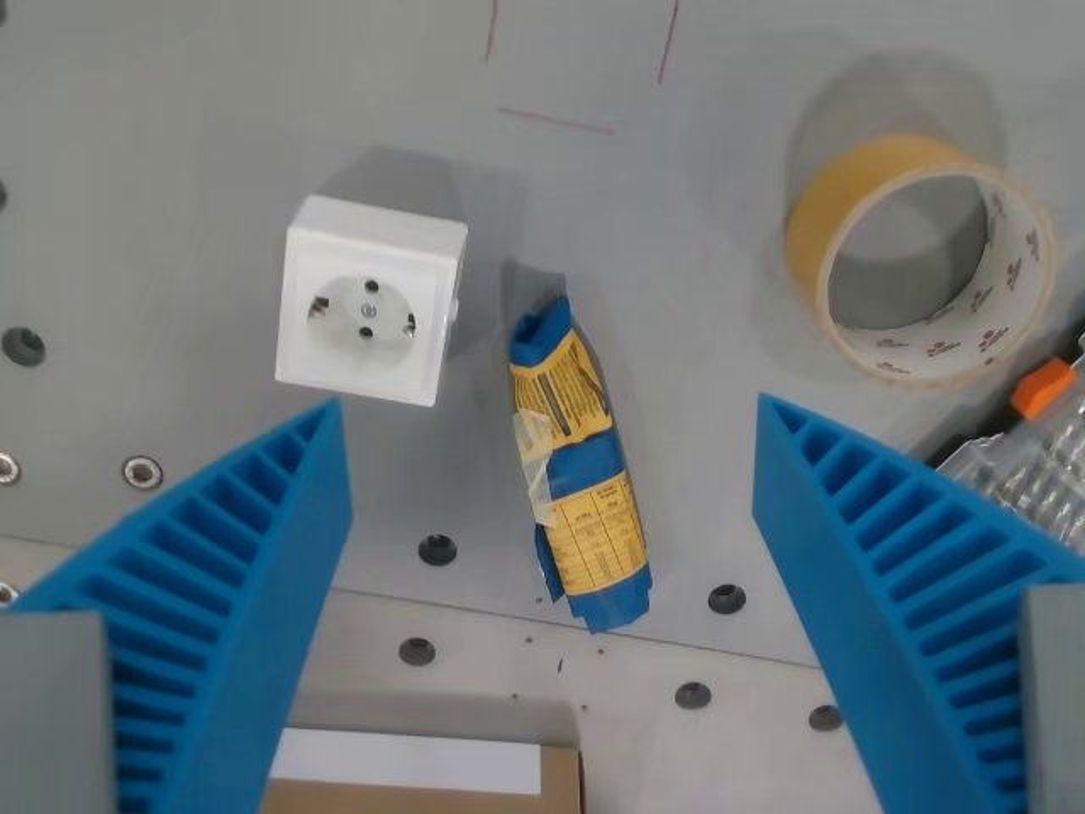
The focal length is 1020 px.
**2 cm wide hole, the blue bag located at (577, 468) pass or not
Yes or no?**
no

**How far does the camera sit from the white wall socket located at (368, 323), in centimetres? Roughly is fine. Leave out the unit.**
39

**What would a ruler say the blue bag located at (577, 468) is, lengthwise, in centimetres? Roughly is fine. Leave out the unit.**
15

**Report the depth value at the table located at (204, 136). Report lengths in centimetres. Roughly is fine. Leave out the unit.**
39

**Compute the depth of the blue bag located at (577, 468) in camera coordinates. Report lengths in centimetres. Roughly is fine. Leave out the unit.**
43

